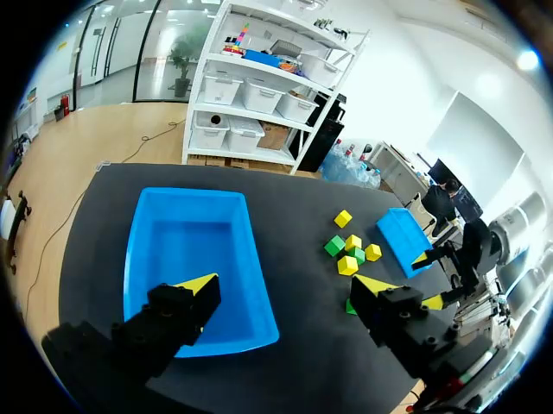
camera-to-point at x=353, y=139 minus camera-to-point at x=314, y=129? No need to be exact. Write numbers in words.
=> eighty-two centimetres
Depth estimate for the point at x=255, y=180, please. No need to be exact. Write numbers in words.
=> forty-four centimetres
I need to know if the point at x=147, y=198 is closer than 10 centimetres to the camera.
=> no
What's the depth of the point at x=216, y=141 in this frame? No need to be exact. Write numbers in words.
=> one hundred thirty-seven centimetres
